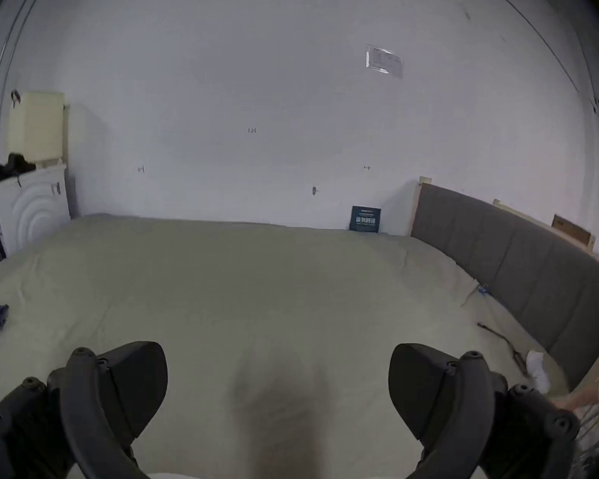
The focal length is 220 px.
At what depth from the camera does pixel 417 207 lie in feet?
3.562

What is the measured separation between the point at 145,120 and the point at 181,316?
3.613 feet

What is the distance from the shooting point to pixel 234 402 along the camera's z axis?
264 mm

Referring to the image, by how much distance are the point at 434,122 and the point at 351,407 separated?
1393mm

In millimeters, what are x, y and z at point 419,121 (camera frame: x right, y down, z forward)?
(693, -662, 1008)

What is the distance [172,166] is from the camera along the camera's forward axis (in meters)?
0.989

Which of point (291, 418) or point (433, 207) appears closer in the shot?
point (291, 418)

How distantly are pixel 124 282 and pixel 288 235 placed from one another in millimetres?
680

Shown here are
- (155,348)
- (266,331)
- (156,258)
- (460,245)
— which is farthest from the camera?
(460,245)

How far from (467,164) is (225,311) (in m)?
1.567

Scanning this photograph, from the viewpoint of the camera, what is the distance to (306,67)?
873 mm

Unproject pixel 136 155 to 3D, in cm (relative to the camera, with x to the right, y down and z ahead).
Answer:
(-89.9, -47.8, 93.6)

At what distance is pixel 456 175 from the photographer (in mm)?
1137

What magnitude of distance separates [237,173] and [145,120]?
630 millimetres

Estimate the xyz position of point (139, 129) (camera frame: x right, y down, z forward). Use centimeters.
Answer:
(-86.7, -61.7, 88.6)

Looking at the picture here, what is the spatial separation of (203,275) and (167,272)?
0.374 ft

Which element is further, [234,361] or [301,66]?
[301,66]

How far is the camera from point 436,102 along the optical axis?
3.163 ft

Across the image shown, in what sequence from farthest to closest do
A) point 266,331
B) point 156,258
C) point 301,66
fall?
point 301,66, point 156,258, point 266,331

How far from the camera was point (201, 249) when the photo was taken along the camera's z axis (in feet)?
2.386

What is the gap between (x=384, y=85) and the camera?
3.049 feet

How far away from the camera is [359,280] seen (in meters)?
0.646

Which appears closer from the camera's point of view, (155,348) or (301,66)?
(155,348)
